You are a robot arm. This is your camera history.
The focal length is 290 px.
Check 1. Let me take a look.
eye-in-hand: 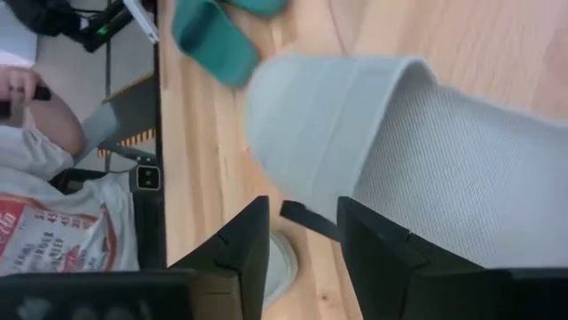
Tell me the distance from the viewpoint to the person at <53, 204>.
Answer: Roughly 72.5 centimetres.
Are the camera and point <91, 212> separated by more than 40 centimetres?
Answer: Yes
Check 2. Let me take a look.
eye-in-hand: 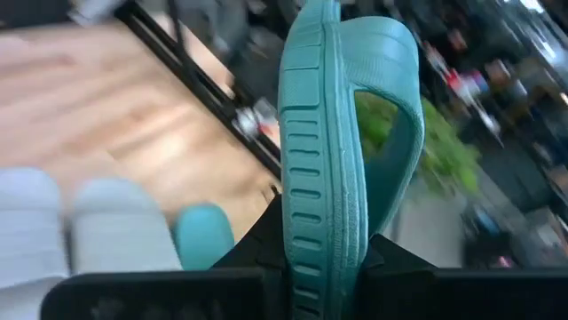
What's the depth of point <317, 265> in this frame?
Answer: 6.4 centimetres.
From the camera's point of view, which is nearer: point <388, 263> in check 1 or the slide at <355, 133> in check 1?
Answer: Point <388, 263> in check 1 sits closer.
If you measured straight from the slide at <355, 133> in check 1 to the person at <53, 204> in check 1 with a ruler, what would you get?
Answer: It comes to 85.2 centimetres.
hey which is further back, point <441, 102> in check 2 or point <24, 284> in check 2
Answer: Point <441, 102> in check 2 is the farther one.
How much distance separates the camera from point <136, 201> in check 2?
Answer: The depth is 33.9 centimetres.
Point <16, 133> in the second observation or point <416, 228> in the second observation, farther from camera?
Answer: Point <416, 228> in the second observation lies farther out.
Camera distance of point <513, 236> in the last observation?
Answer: About 318.1 centimetres from the camera.
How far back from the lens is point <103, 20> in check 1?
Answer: Point <103, 20> in check 1 sits about 73.9 centimetres away.
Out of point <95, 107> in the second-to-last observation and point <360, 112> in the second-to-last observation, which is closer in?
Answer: Point <360, 112> in the second-to-last observation is the nearer one.
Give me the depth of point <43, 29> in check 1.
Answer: Looks like 67.5 centimetres.
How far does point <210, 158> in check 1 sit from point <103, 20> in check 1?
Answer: Best guess: 55.3 centimetres.
